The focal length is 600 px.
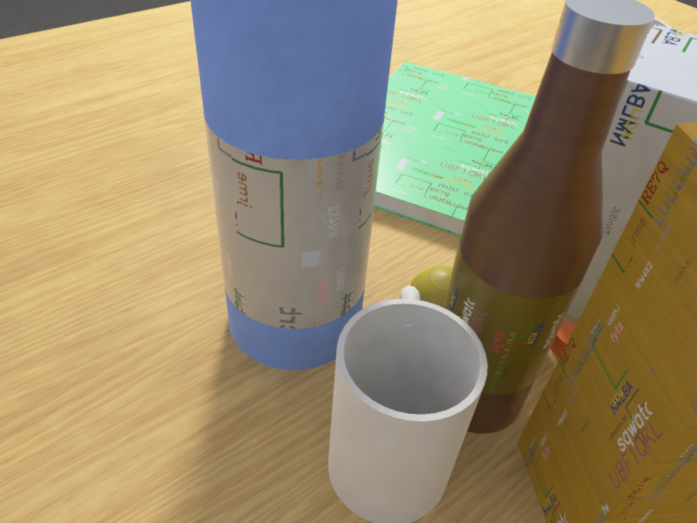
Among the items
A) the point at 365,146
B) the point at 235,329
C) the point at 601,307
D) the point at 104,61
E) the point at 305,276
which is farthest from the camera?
the point at 104,61

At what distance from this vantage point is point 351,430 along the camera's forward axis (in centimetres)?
26.1

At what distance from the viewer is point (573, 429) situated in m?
0.28

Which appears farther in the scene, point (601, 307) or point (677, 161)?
point (601, 307)

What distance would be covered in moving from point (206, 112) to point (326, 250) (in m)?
0.09

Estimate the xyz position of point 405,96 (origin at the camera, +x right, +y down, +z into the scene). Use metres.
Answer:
(0.057, -0.164, 0.593)

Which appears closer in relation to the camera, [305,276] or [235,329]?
[305,276]

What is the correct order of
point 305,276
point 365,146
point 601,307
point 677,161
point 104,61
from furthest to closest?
point 104,61, point 305,276, point 365,146, point 601,307, point 677,161

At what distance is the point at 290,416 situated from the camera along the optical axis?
34.5cm

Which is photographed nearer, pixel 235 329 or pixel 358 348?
pixel 358 348

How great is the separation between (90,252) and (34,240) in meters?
0.04

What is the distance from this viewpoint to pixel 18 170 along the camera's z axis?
49.6 centimetres

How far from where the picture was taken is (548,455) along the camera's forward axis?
0.993ft

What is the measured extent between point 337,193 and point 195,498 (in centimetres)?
17.2

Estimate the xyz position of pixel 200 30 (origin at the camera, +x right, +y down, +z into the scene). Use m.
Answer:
(-0.060, -0.094, 0.242)

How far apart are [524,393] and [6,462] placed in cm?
28.0

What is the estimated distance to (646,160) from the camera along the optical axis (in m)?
0.33

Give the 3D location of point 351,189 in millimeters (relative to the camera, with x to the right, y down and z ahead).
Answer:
(1, -34, 286)

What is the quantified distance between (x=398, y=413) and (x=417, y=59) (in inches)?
21.45

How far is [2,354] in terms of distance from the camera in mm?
364

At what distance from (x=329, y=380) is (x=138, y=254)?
0.17m

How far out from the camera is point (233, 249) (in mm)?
316

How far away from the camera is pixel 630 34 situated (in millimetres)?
198
